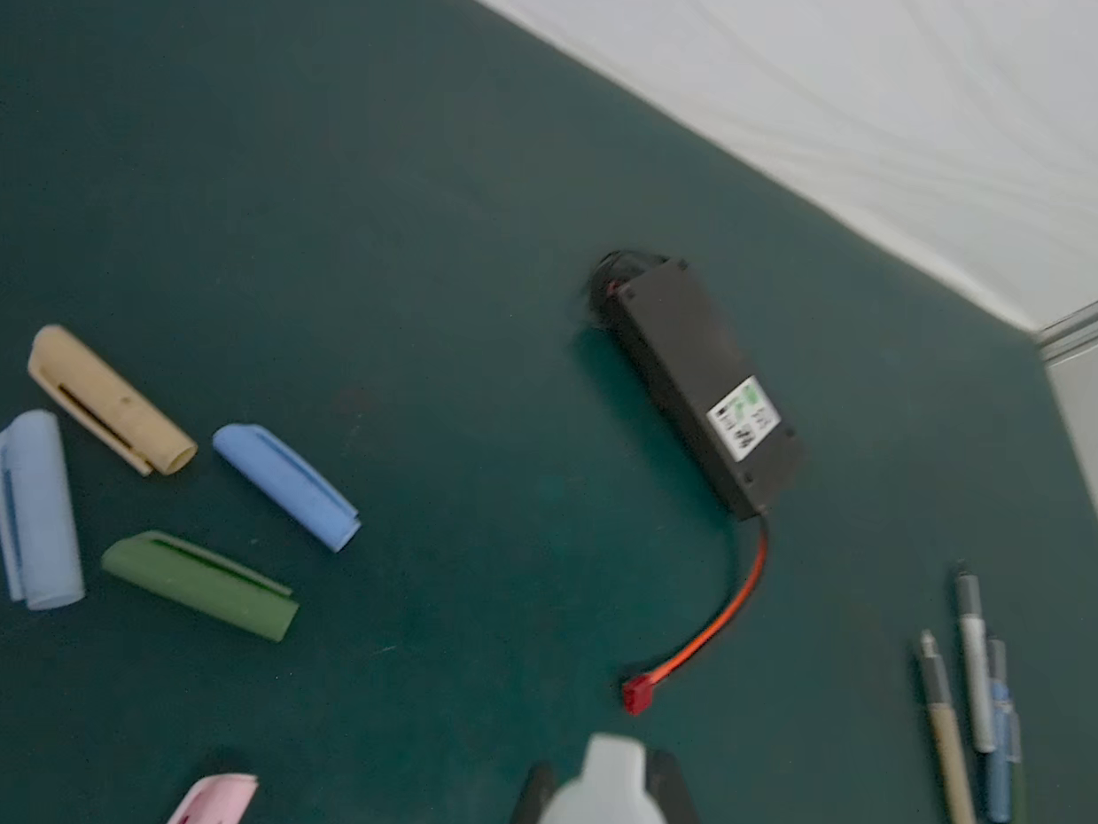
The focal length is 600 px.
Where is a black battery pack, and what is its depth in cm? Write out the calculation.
Location: (651, 302)
Endpoints: (620, 253), (776, 497)
Span in the image = sqrt((776 - 620)^2 + (497 - 253)^2) = 290 px
Physical span: about 15.9 cm
Depth = focal length * physical span / span in the image = 600 * 15.9 / 290 = 32.9 cm
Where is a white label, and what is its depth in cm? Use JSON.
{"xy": [746, 418], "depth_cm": 34.0}
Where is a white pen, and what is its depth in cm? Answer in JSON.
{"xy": [964, 580], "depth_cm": 42.8}
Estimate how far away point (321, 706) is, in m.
0.209
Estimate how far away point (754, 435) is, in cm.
33.9
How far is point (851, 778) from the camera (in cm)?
32.0
